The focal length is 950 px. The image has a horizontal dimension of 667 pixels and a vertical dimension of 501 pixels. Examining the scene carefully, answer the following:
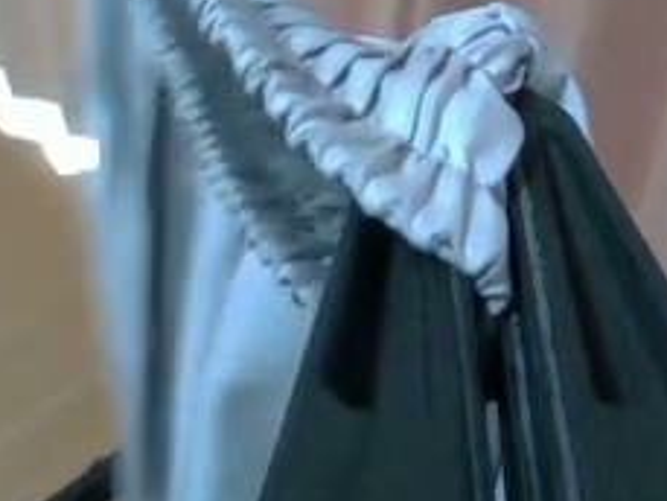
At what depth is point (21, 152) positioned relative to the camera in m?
1.554

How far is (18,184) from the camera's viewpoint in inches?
59.13

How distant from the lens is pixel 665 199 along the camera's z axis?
3.047ft

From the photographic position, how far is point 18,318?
1.303m

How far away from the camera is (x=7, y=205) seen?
146.8 centimetres

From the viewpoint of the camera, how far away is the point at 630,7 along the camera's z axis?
0.824 meters

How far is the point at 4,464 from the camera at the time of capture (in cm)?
114.5
